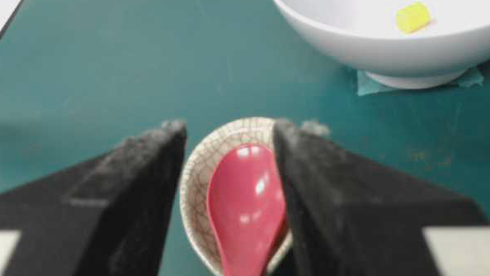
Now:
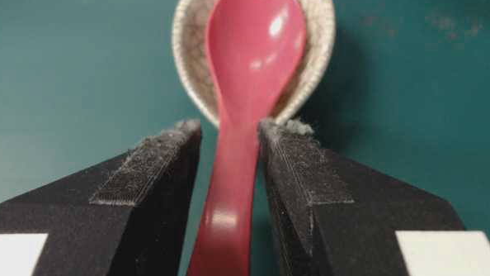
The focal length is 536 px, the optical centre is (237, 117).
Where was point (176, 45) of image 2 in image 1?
[183, 204]
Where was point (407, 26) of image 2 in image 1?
[387, 162]
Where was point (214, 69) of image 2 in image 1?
[214, 222]
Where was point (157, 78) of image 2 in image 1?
[174, 231]
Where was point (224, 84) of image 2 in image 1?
[222, 236]
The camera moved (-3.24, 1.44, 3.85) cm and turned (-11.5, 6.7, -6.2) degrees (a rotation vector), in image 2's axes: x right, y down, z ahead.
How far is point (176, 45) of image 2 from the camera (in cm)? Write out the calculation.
Match in image 1: (183, 204)
Lens distortion: small
With the camera's turn undone = (183, 204) rotated by (11.5, -6.7, 6.2) degrees = (116, 87)
Parallax in x = 116 - 176 = -60 px
Pixels from centre = 116 - 237 = -121 px
Depth = (focal length · move right - pixels from centre · move ahead) / parallax = (536 · (-3.24) - (-121) · 3.85) / (-60) = (-1736.64 - (-465.85)) / (-60) = -1270.79 / (-60) = 21.2 cm
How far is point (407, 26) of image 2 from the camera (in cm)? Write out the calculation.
Match in image 1: (387, 162)
Lens distortion: small
With the camera's turn undone = (387, 162) rotated by (11.5, -6.7, 6.2) degrees = (321, 67)
Parallax in x = 321 - 407 = -86 px
Pixels from centre = 321 - 237 = 84 px
Depth = (focal length · move right - pixels from centre · move ahead) / parallax = (536 · (-3.24) - 84 · 3.85) / (-86) = (-1736.64 - 323.4) / (-86) = -2060.04 / (-86) = 24.0 cm
